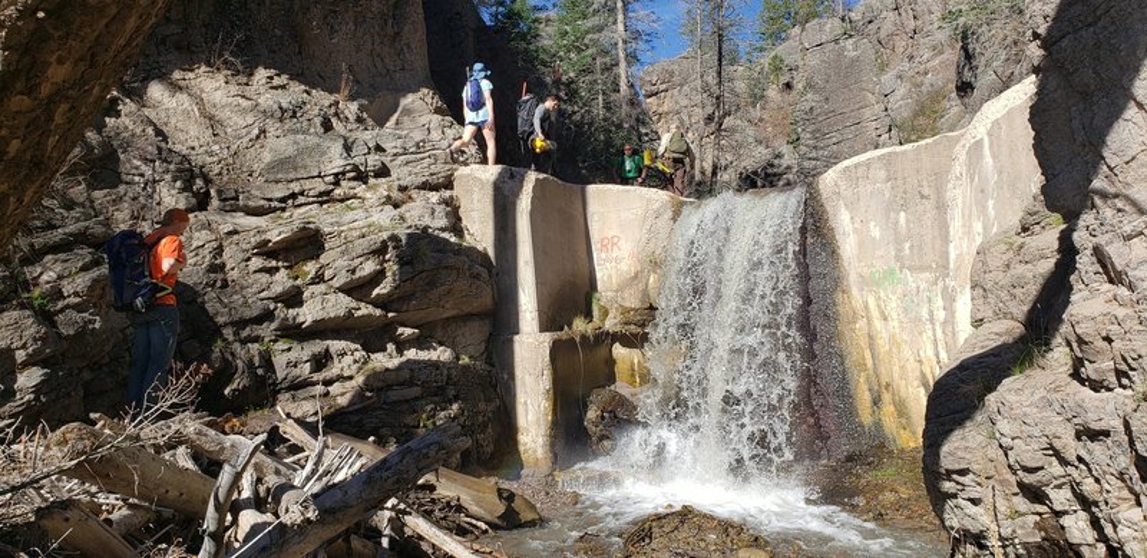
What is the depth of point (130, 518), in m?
4.199
